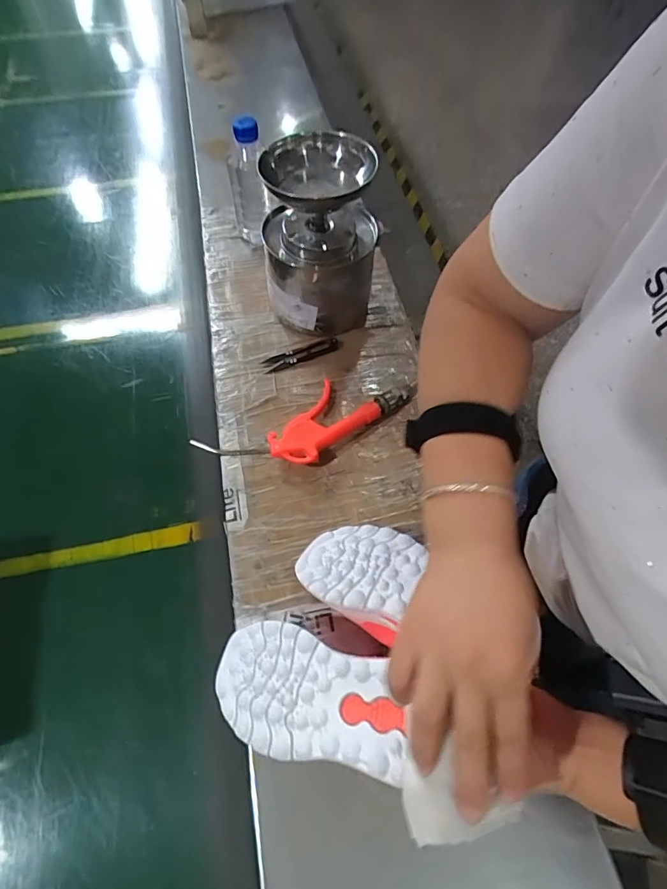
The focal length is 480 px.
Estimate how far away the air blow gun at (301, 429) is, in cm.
55.6
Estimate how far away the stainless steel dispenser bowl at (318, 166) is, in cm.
52.5
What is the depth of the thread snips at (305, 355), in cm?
62.3
